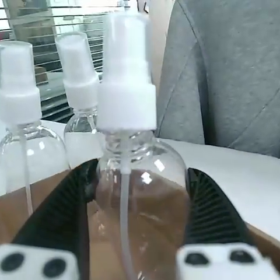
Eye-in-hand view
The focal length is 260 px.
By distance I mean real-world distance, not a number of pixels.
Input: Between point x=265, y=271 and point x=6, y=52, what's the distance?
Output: 14.7 cm
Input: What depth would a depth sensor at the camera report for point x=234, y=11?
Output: 25.7 cm
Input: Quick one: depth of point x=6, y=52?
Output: 13.7 cm
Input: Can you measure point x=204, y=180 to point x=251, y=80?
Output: 19.6 cm
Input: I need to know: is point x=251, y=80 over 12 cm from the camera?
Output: Yes
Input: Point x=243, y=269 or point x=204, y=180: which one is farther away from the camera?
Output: Point x=204, y=180
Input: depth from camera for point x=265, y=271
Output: 7.1 cm
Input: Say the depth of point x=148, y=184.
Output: 11.9 cm
